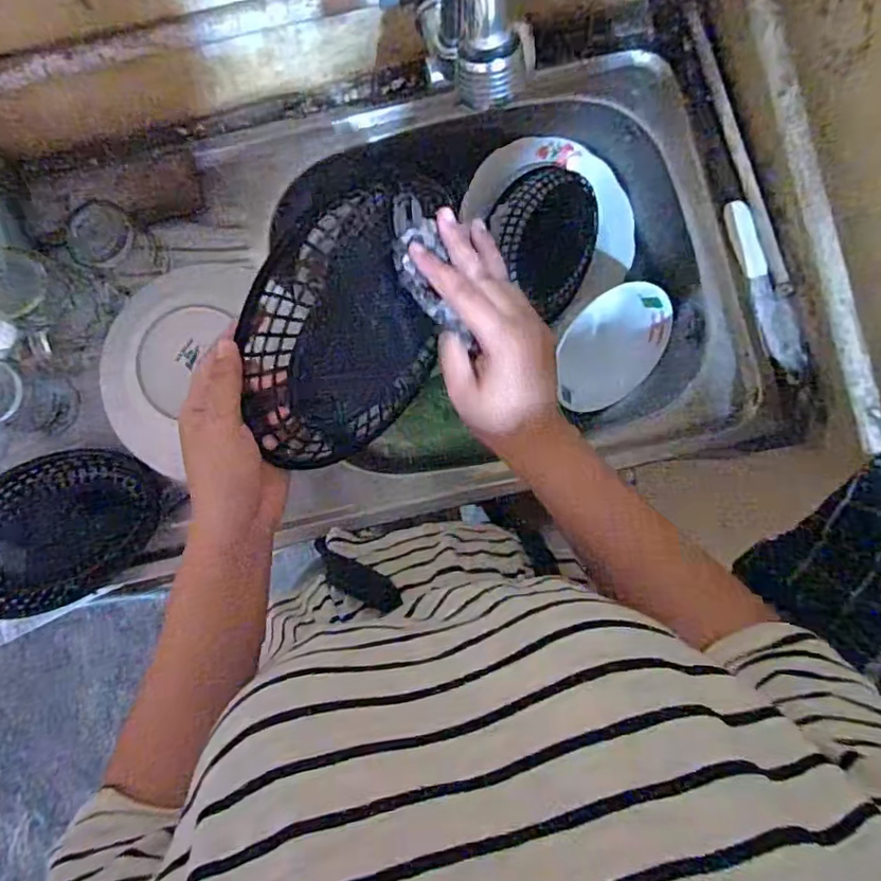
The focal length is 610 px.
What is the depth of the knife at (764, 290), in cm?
60.0
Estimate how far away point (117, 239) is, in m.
0.565
